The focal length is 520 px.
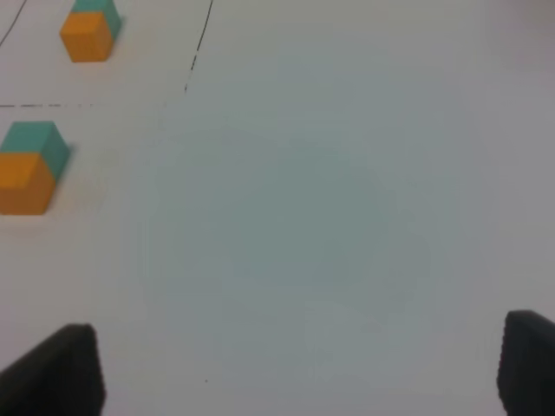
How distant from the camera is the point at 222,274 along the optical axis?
16.38 inches

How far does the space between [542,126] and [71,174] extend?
44.5cm

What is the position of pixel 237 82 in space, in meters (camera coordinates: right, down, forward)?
(-0.042, -0.141, 0.572)

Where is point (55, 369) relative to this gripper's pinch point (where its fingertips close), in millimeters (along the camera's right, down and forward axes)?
(-46, -1, -21)

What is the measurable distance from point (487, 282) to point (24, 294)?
35.8 centimetres

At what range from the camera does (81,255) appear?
0.437 m

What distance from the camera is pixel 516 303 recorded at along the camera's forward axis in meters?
0.382

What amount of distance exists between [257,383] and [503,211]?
24.5 cm

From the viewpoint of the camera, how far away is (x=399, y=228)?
1.417 feet

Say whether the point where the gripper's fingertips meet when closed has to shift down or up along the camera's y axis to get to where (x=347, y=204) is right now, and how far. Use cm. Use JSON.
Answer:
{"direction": "up", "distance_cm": 3.6}

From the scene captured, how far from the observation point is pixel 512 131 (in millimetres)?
493

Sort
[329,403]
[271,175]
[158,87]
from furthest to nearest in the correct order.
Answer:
[158,87], [271,175], [329,403]

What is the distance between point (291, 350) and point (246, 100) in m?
0.284

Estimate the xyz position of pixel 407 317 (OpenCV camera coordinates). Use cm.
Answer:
(9.6, 7.7, 38.1)

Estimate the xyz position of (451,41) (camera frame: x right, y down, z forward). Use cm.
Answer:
(19.7, -19.0, 59.0)

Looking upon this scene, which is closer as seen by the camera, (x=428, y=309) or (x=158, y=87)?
(x=428, y=309)

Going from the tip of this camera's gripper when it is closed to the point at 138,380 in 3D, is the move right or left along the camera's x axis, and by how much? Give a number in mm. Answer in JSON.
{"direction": "left", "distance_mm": 100}

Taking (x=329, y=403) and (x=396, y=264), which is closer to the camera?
(x=329, y=403)

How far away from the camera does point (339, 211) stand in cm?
44.8

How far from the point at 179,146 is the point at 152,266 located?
0.139 meters

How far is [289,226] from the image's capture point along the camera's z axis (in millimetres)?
441

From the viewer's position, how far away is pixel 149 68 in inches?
23.55

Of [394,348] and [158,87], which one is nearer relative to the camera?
[394,348]

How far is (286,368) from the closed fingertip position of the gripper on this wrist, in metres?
0.255

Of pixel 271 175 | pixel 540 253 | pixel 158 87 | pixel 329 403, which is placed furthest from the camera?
pixel 158 87

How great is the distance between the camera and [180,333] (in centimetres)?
38.6

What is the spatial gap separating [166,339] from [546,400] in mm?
317
